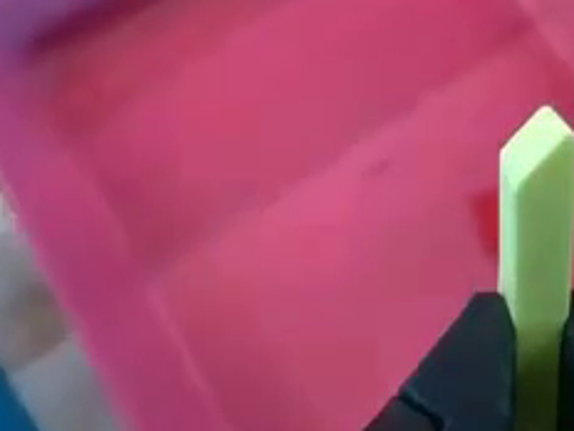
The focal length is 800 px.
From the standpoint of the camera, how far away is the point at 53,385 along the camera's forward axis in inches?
11.15

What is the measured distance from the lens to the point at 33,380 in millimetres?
285

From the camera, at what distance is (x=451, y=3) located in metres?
0.296

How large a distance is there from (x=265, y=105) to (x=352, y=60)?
35mm

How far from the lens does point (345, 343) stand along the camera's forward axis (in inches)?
10.65

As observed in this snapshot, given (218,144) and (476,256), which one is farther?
(218,144)

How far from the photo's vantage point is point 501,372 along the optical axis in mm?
78

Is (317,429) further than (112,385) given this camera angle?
Yes

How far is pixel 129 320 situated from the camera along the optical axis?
261 millimetres

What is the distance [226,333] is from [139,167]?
0.066 meters

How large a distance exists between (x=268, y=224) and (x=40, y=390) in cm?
9.0

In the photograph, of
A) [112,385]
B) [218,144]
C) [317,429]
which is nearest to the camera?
[112,385]

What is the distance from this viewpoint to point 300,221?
0.283 meters

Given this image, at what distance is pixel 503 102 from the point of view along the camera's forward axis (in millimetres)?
283

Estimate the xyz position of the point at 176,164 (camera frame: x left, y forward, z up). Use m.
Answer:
(0.037, 0.295, 0.018)

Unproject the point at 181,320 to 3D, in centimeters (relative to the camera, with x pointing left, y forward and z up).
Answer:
(3.3, 28.1, -3.5)

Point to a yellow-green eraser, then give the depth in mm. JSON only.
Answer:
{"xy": [538, 226], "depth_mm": 85}

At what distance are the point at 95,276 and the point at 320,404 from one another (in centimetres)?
8.0
